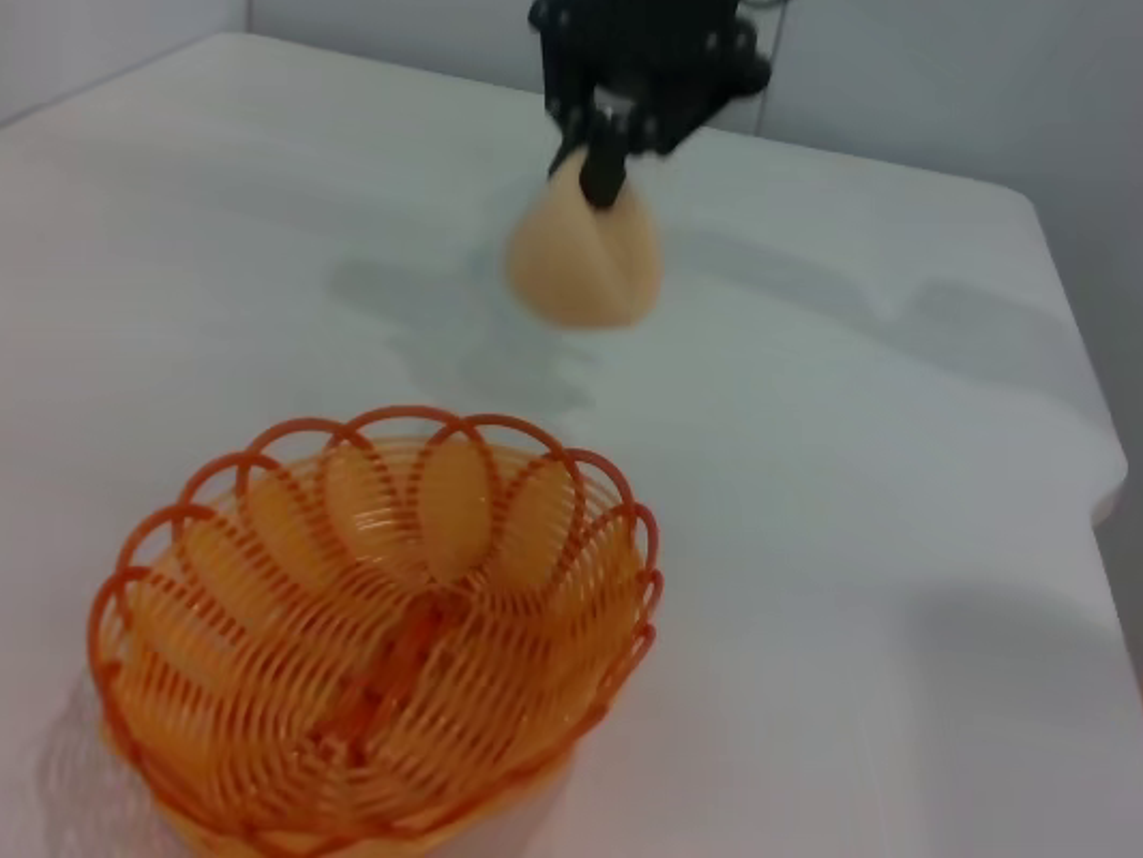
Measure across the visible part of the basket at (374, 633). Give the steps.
Actual span ≈ 13.7 cm
Edges: (88, 632), (652, 632)
Apparent span = 652 - 88 = 564 px
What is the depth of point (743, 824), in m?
0.348
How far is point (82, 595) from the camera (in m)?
0.389
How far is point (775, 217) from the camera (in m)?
0.778
